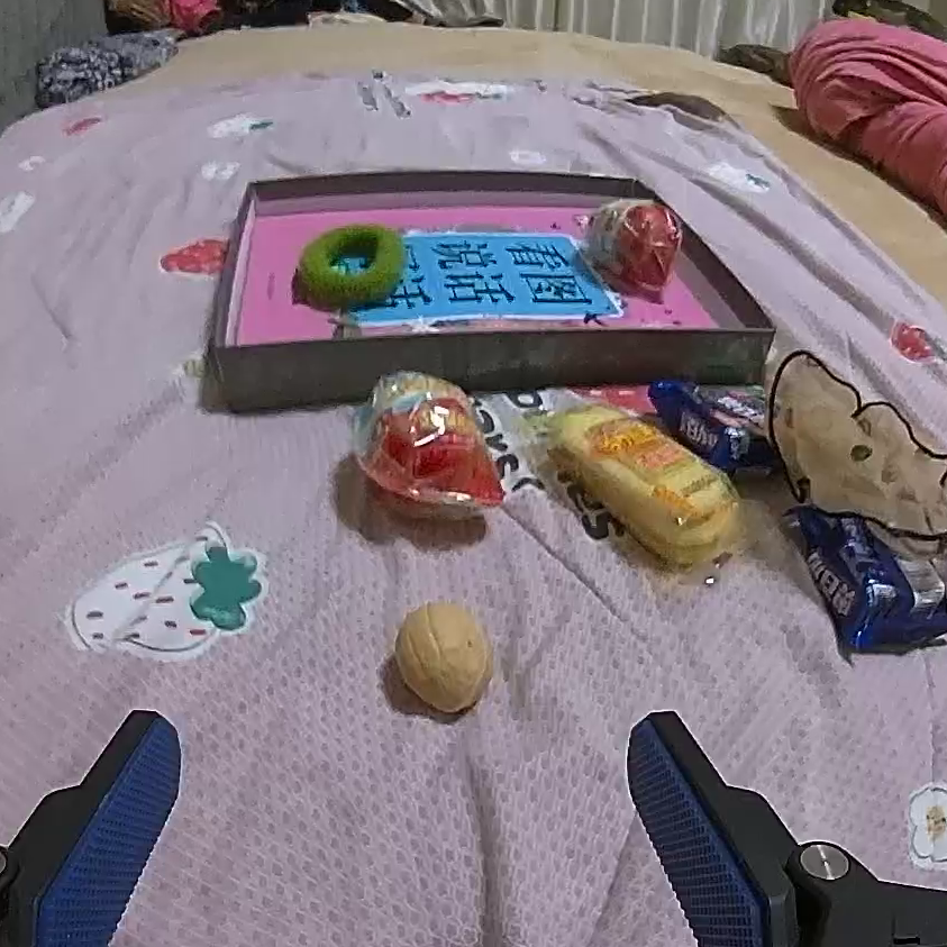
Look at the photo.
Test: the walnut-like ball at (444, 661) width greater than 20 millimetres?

yes

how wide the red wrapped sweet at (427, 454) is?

46 millimetres

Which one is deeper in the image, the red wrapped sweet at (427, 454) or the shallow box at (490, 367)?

the shallow box

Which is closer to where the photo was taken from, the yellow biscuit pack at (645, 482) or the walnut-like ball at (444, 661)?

the walnut-like ball

